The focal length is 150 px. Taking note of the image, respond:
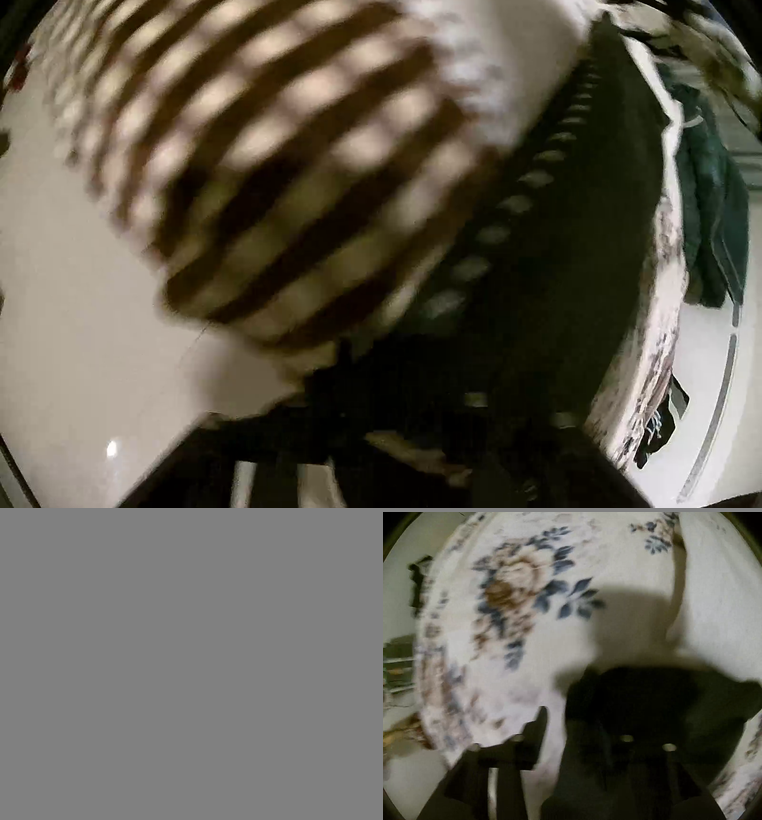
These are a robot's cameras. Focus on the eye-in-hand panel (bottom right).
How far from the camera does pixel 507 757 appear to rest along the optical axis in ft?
0.212

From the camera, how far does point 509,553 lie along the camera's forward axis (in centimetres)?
12.9
